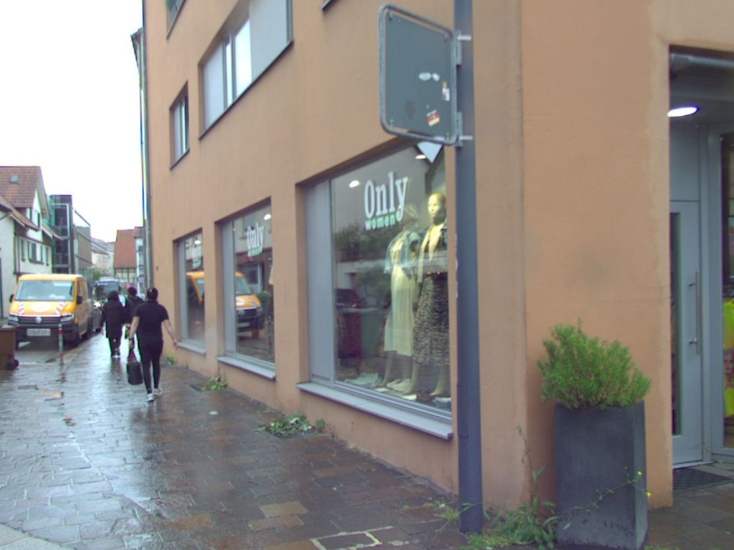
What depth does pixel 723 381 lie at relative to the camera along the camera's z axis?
18.7ft

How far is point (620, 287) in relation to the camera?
4.34 meters

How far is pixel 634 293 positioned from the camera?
173 inches

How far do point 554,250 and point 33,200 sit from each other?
5027 cm

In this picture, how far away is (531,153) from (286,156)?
425 cm

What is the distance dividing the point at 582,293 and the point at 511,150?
94cm

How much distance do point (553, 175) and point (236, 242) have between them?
7.01 m

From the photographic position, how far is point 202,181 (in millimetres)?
11764

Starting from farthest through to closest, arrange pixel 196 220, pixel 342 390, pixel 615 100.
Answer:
pixel 196 220 > pixel 342 390 > pixel 615 100

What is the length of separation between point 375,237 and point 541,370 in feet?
12.2

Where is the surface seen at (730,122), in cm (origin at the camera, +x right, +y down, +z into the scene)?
(279, -115, 575)

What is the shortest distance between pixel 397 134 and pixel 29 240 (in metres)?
48.3

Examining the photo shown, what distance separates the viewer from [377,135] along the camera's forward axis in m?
5.85

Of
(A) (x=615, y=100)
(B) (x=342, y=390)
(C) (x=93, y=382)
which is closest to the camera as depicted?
(A) (x=615, y=100)

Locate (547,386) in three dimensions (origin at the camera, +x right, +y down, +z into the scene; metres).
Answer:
(1.04, 0.64, 4.09)

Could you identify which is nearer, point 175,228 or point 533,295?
point 533,295

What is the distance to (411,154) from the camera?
20.4 ft

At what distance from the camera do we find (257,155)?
29.3ft

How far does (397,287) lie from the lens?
6.72 meters

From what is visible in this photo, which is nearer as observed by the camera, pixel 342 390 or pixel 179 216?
pixel 342 390

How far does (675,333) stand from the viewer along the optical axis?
4.56 m

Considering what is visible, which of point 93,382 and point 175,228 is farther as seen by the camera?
point 175,228

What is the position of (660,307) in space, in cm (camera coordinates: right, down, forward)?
(181, 21, 451)
